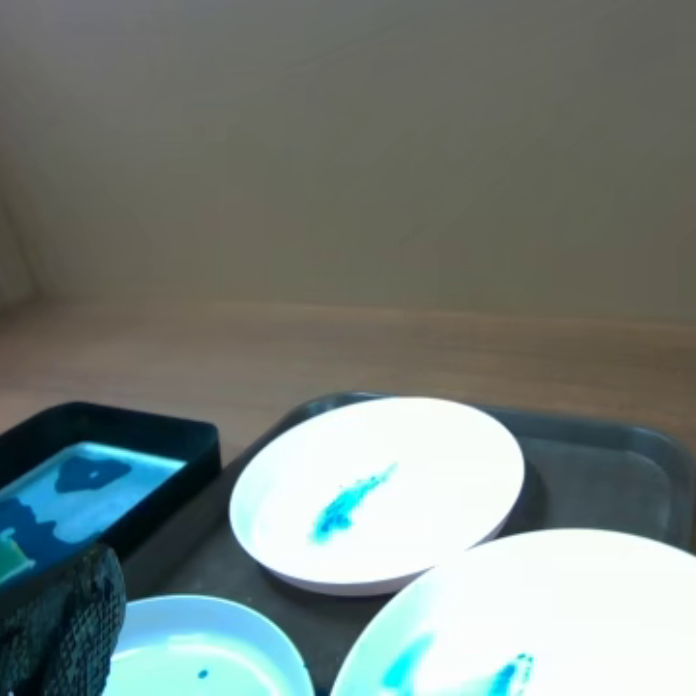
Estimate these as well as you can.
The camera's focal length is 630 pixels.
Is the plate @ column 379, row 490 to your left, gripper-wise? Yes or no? Yes
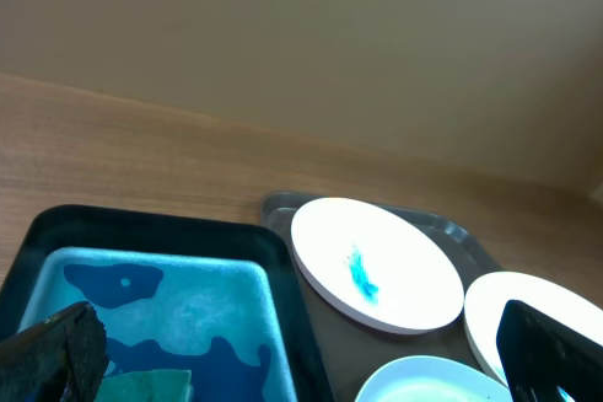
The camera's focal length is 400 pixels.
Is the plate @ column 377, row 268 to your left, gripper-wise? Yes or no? No
